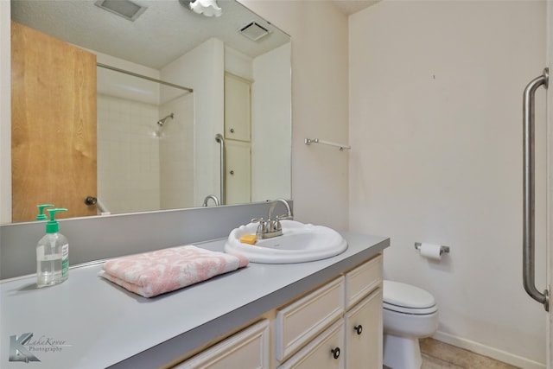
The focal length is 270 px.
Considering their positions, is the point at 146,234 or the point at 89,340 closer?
the point at 89,340

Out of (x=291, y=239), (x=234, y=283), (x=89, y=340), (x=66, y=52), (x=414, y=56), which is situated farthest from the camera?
(x=414, y=56)

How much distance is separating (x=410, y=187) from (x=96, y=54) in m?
1.91

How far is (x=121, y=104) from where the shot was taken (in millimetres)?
970

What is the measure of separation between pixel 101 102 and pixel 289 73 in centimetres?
106

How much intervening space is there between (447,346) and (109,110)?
2.28m

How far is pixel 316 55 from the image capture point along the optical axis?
184 centimetres

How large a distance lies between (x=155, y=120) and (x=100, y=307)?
710 mm

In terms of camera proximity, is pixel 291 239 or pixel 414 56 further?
pixel 414 56

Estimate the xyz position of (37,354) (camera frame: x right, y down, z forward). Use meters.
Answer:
(-0.37, 0.26, 0.41)

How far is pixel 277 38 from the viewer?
61.3 inches

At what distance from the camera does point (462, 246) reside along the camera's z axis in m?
1.69

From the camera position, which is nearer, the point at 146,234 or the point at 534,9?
the point at 146,234

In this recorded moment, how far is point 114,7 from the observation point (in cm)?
97

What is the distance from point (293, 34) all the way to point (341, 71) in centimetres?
60

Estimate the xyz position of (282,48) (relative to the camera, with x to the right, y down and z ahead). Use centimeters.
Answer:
(4, -81, 159)

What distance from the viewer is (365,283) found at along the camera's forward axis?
1124 mm

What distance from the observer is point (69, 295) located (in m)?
0.62

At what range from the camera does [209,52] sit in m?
1.27

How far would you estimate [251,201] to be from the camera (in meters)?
1.42

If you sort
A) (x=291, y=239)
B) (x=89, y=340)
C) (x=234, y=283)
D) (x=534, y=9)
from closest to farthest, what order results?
(x=89, y=340) < (x=234, y=283) < (x=291, y=239) < (x=534, y=9)

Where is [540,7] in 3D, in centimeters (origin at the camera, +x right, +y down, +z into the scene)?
(141, -94, 142)

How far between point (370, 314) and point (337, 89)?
1574mm
